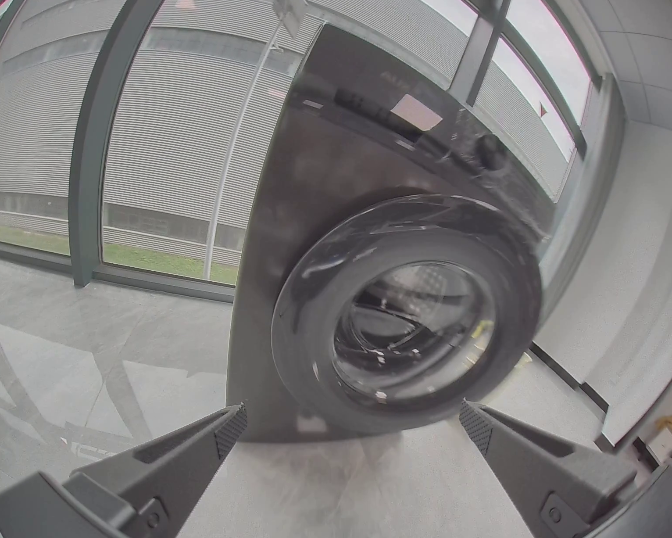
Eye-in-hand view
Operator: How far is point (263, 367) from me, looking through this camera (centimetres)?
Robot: 37.1 centimetres
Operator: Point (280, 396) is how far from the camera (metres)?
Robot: 0.417 metres
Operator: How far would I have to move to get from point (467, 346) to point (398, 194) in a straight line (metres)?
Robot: 0.420 metres
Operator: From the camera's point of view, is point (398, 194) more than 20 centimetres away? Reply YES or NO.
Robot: YES
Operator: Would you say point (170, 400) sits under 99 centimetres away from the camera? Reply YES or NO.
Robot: YES
